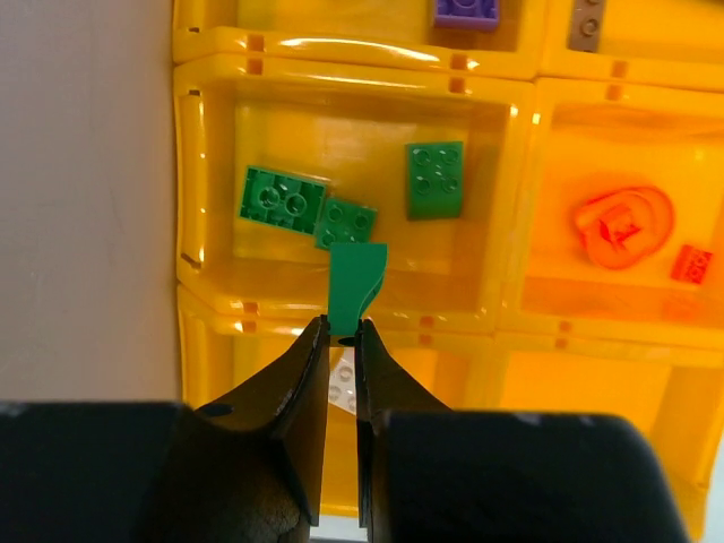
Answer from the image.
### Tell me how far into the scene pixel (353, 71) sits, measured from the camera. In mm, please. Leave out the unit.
192

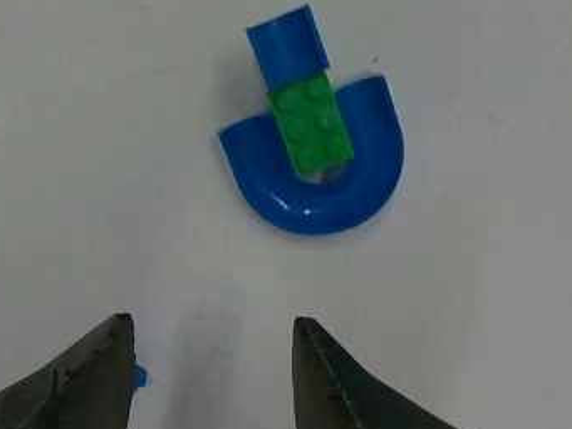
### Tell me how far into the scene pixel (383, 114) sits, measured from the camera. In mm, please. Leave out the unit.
186

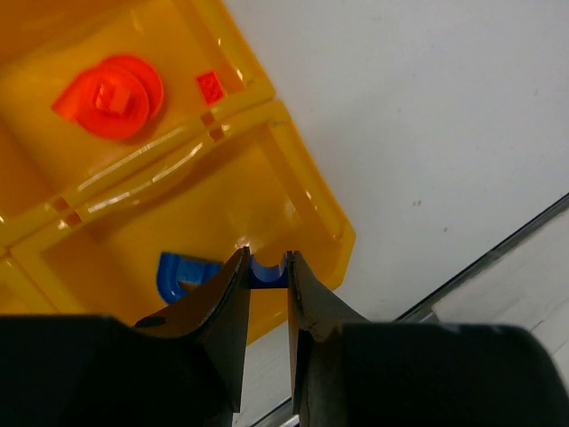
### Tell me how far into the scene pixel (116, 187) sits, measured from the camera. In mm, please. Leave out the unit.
182

